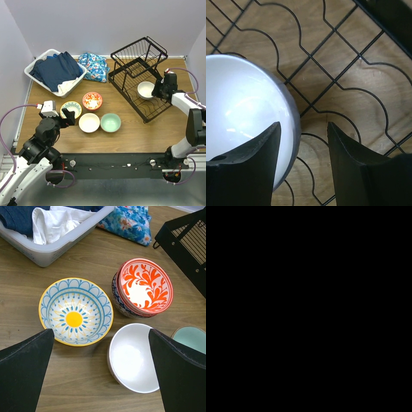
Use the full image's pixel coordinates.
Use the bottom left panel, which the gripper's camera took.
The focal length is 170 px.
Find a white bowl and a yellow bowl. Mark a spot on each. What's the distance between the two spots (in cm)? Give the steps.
White bowl: pixel (135, 357), depth ≈ 33.4 cm
Yellow bowl: pixel (76, 312), depth ≈ 32.2 cm
Offset in the image plane ≈ 14.5 cm
Depth offset = 33.4 - 32.2 = 1.2 cm
Straight-line distance = sqrt(offset in the image plane^2 + depth offset^2) = sqrt(14.5^2 + 1.2^2) = 14.5 cm
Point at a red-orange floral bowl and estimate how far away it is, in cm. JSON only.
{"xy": [143, 288], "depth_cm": 36.4}
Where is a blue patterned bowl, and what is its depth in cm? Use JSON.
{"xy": [115, 298], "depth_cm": 31.8}
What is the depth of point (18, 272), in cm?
34.3
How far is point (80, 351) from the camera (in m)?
0.321
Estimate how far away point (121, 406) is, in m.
0.305
